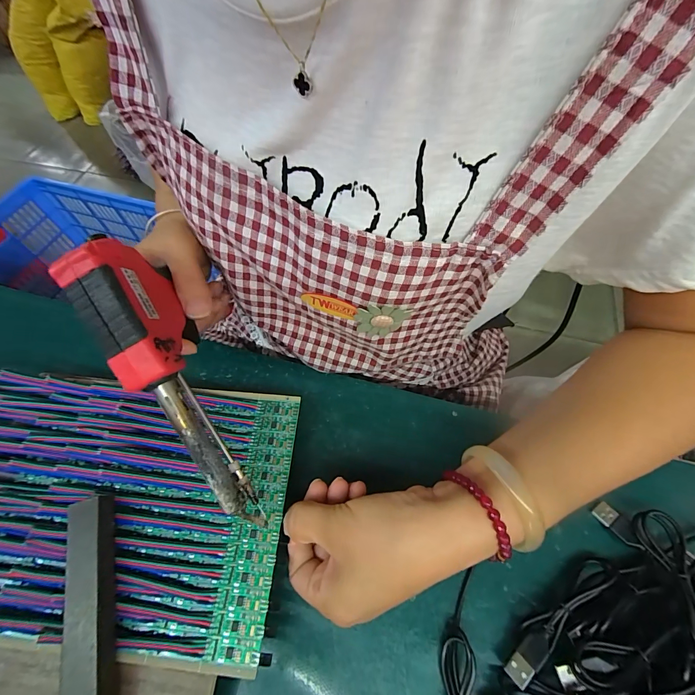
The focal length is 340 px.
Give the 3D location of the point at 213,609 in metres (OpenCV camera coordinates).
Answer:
(-0.081, 0.158, 0.203)

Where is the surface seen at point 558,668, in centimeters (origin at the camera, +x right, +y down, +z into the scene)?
(12.5, 19.0, 20.0)

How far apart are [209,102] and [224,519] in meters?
0.255

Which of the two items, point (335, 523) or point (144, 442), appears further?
point (144, 442)

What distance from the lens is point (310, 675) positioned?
21.1 cm

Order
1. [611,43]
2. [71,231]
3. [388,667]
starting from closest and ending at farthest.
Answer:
[611,43]
[388,667]
[71,231]

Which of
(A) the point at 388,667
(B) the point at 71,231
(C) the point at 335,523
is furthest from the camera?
(B) the point at 71,231

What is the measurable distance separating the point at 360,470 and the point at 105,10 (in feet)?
1.057

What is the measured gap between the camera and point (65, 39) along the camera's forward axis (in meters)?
1.458

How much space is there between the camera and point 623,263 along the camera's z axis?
21.2 centimetres

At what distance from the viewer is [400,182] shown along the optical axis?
0.162 metres

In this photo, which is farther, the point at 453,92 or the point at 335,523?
the point at 335,523

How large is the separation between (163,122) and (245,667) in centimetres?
31.7

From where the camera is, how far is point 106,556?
0.671 feet

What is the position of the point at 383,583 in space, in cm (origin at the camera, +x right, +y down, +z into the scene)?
(1.9, 12.1, 17.3)

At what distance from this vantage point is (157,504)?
0.759 feet

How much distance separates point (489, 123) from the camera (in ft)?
0.476

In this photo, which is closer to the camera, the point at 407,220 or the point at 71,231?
the point at 407,220

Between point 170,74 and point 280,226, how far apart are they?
0.334ft

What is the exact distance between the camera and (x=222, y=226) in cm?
21.6

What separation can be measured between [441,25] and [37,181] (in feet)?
4.190

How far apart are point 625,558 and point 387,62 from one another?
0.329 meters

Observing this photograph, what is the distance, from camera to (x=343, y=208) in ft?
0.591
